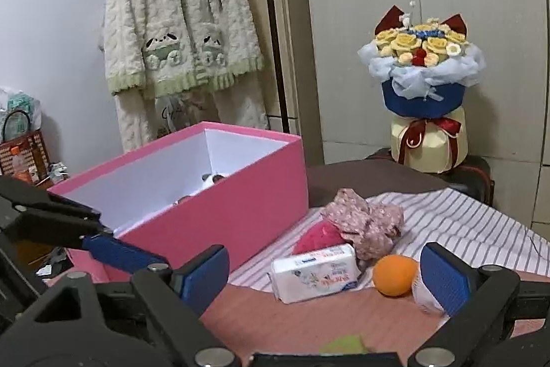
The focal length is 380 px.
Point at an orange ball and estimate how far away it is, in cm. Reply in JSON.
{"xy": [395, 271], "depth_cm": 33.6}
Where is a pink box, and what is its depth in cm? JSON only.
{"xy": [136, 190], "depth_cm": 49.1}
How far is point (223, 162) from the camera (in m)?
0.580
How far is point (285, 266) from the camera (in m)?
0.343
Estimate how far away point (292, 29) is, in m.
1.292
